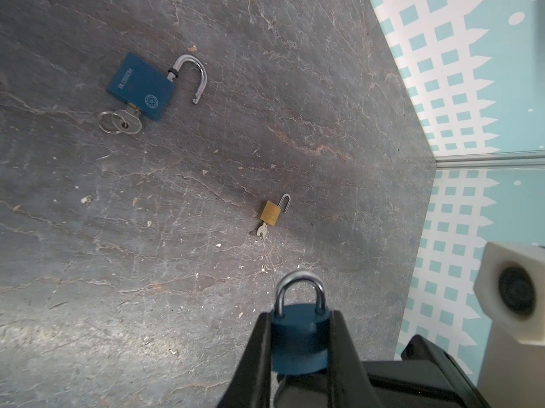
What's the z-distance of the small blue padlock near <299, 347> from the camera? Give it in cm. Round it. About 7 cm.
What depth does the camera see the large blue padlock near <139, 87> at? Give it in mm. About 194 mm.
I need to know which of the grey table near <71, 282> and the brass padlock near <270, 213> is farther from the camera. The brass padlock.
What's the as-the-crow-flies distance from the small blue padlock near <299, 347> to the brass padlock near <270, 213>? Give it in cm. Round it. About 22 cm.
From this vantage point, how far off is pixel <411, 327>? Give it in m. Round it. About 0.62 m.
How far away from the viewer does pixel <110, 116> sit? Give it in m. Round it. About 0.20 m.
